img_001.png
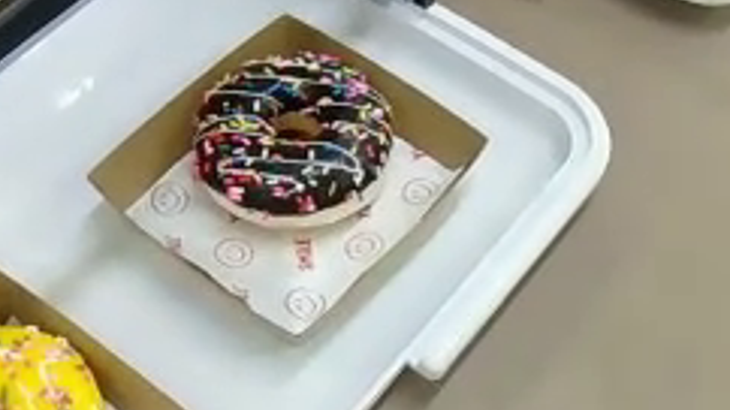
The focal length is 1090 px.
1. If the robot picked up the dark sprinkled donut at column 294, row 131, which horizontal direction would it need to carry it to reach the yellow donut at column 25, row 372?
left
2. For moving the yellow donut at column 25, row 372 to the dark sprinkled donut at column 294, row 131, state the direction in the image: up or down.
up
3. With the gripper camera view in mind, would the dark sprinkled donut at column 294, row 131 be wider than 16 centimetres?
No
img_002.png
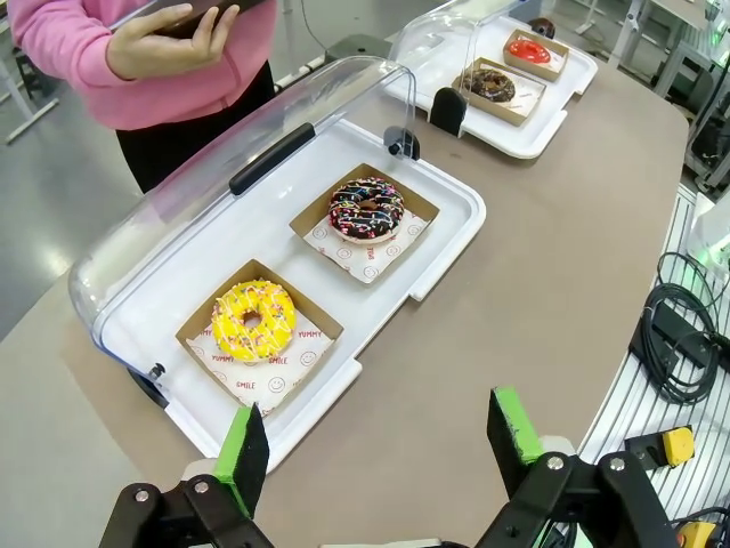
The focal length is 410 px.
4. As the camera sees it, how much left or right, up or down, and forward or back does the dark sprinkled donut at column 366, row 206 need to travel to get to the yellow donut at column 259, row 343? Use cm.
left by 11.3, down by 15.8 and back by 8.8
